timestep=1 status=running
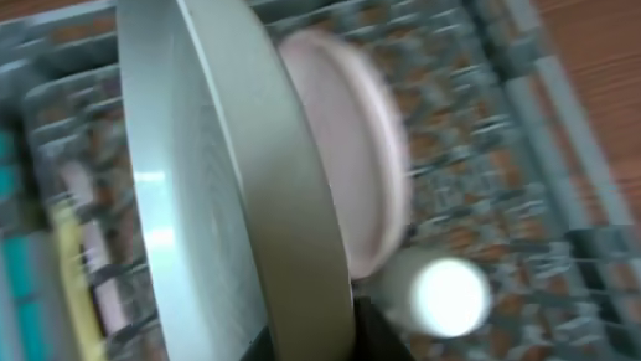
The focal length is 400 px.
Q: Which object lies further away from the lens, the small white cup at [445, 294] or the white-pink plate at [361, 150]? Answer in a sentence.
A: Comparing how far the small white cup at [445, 294] and the white-pink plate at [361, 150] are from the camera, the farther is the small white cup.
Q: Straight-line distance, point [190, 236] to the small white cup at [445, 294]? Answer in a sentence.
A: Taking depth into account, point [190, 236] and the small white cup at [445, 294] are 7.5 inches apart.
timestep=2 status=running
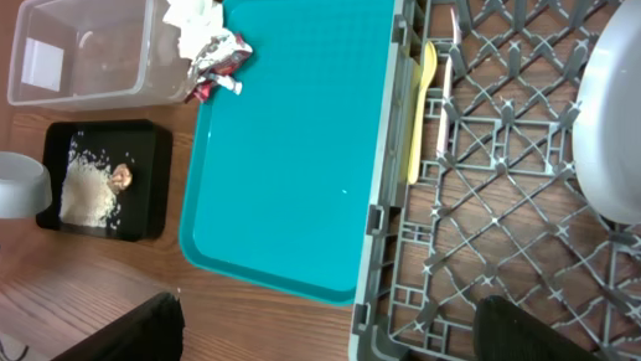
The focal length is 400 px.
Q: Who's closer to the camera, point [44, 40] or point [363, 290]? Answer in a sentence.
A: For point [44, 40] versus point [363, 290], closer to the camera is point [363, 290].
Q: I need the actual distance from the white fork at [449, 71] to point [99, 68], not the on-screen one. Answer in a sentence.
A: Point [99, 68] lies at a distance from the white fork at [449, 71] of about 24.8 inches.
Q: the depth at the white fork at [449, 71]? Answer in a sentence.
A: Relative to the camera, the white fork at [449, 71] sits at a depth of 16.6 inches.
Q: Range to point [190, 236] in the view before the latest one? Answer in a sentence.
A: In camera coordinates, point [190, 236] in the view before the latest one has a depth of 8.5 inches.
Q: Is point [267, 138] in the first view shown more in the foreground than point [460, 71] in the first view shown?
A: yes
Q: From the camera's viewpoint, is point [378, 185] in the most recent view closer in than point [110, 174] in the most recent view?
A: yes
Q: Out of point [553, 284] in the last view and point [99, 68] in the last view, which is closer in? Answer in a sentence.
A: Of point [553, 284] in the last view and point [99, 68] in the last view, the shallower in depth is point [553, 284] in the last view.
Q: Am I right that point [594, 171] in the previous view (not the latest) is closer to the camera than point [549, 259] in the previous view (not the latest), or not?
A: yes
